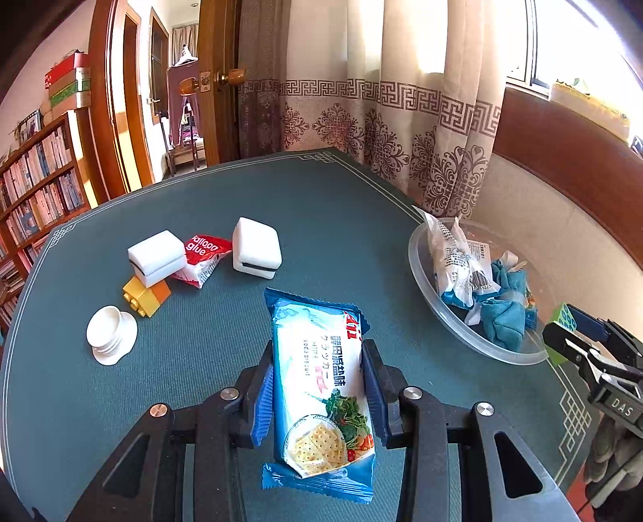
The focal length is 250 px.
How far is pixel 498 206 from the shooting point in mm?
303

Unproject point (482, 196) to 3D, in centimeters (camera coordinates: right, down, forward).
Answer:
(25.6, -13.8, 32.2)

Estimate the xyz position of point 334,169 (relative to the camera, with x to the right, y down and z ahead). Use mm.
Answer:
(23, -235, 476)

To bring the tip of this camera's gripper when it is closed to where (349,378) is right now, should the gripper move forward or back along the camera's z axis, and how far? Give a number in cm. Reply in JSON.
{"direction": "back", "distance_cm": 2.6}

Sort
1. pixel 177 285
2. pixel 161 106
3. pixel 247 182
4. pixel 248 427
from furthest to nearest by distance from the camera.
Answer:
pixel 161 106
pixel 247 182
pixel 177 285
pixel 248 427

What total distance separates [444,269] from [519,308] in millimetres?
100

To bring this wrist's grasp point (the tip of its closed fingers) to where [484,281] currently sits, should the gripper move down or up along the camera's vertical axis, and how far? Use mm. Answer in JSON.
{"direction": "up", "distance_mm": 36}

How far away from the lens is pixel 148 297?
0.667 feet

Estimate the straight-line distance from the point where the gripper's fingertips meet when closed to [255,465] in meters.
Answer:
0.107

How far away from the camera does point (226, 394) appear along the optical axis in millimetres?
76

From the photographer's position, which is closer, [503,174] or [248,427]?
[248,427]

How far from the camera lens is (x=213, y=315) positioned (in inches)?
8.78

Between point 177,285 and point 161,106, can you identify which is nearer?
point 177,285

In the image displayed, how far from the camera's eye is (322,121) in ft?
1.980

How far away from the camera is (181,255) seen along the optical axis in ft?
0.699

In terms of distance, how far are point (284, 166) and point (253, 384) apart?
49.2 centimetres

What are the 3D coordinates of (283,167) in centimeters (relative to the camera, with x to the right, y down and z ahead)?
(-8.3, -24.0, 47.3)

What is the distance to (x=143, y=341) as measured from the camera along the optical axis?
0.192 meters

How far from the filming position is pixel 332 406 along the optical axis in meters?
0.096

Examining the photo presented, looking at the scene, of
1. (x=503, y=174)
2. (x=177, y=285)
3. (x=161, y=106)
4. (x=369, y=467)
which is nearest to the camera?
(x=369, y=467)

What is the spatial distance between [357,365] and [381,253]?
0.211 m

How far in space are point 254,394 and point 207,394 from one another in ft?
0.412

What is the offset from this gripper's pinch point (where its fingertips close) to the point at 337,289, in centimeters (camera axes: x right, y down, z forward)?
(1.5, -2.8, 12.5)

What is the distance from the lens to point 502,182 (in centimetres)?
27.9

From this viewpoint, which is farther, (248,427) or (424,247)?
(424,247)

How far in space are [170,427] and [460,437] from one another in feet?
0.313

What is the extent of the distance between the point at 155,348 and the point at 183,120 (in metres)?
2.734
